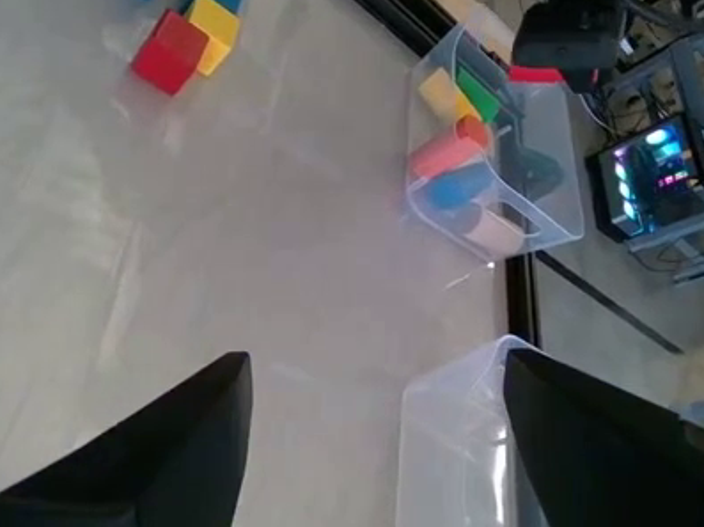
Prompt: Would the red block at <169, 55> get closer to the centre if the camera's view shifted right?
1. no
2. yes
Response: 1.

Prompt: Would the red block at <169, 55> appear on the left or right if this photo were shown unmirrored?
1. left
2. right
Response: 1.

